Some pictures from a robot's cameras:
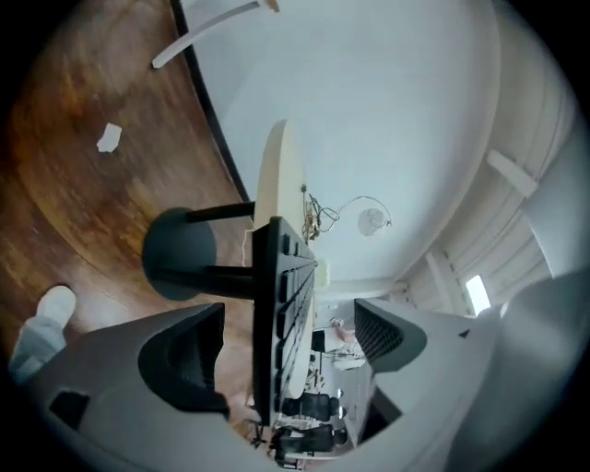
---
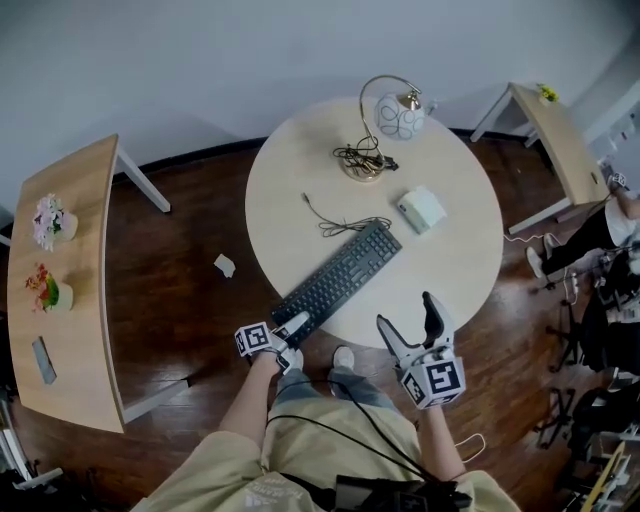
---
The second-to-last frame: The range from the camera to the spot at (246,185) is 1.44 metres.
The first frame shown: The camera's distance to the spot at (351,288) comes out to 3.00 metres.
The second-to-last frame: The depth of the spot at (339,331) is 1.59 metres.
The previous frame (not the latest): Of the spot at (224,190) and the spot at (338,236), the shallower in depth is the spot at (224,190).
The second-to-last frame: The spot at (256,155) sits 1.17 metres from the camera.
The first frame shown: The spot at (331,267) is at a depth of 2.64 metres.
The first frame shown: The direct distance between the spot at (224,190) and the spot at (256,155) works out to 0.44 metres.
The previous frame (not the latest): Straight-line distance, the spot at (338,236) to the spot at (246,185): 1.36 metres.
